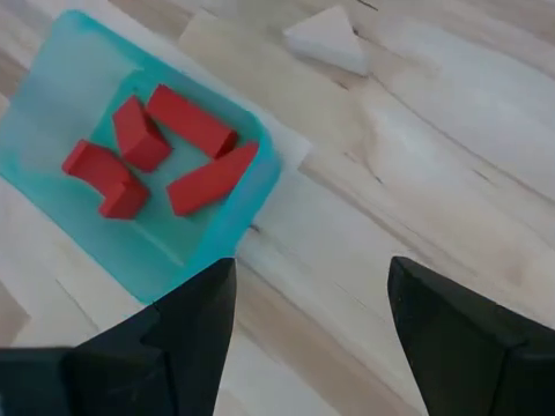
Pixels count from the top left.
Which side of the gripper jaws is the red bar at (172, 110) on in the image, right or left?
left
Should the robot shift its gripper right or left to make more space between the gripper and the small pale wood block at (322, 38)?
left
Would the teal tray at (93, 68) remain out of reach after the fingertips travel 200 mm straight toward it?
yes
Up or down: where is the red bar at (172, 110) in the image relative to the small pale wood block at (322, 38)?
down
